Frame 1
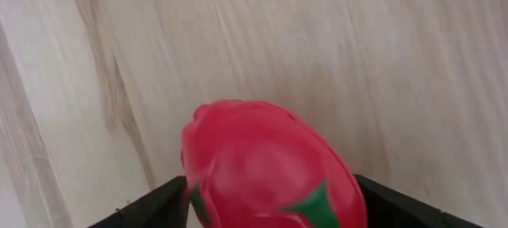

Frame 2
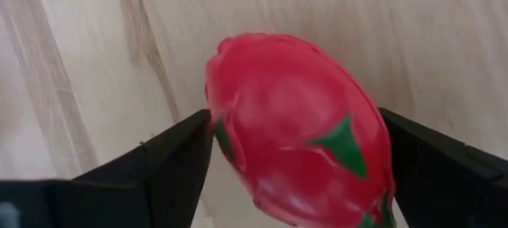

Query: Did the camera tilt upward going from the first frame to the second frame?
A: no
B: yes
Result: A
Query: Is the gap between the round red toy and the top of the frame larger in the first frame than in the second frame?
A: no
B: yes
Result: B
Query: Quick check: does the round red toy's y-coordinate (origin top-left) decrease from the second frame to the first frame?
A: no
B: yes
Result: A
